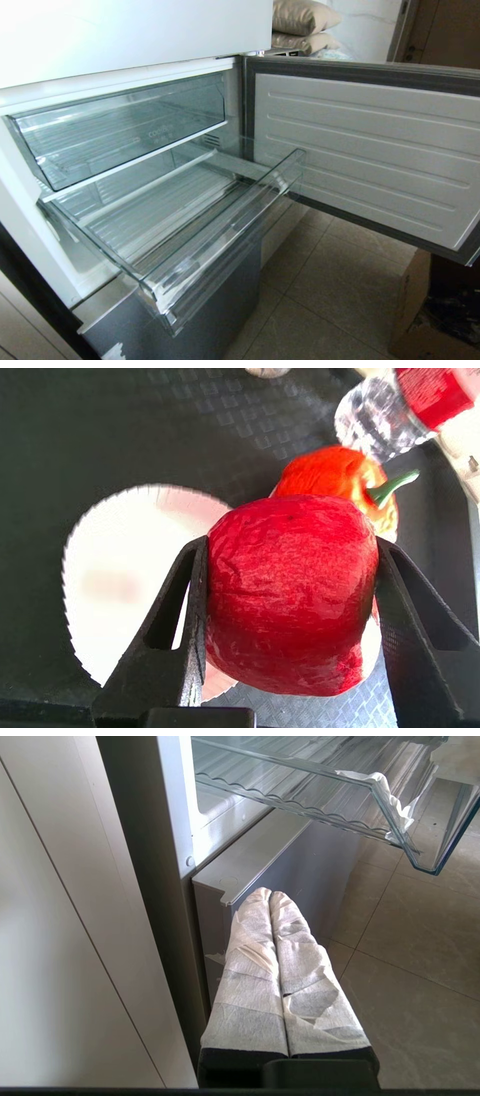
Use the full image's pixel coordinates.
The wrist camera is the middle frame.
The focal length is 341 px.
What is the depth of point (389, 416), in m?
0.258
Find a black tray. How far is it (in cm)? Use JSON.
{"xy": [30, 447], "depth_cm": 15.7}
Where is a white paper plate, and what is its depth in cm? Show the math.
Location: (120, 578)
Endpoints: (70, 632), (175, 485)
Size in pixels = √((175 − 70)² + (632 − 485)²) = 181 px
Actual size ≈ 8.4 cm
Distance = focal length × actual size / size in pixels = 341 × 8.4 / 181 = 15.8 cm
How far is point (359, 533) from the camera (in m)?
0.100
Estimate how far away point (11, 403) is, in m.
0.157
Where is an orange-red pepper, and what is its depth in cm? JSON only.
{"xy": [330, 473], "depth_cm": 18.7}
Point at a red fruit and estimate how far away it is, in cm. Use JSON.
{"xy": [288, 594], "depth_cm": 9.2}
